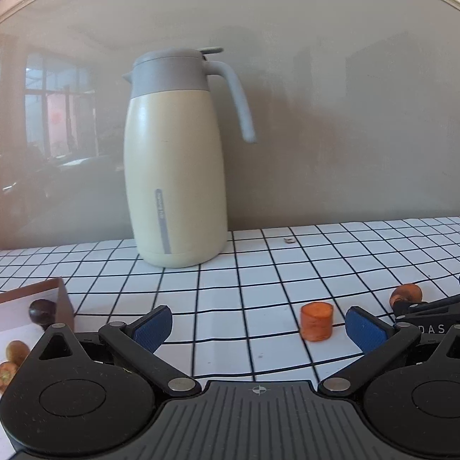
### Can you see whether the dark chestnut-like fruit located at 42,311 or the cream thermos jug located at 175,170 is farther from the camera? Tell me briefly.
That's the cream thermos jug.

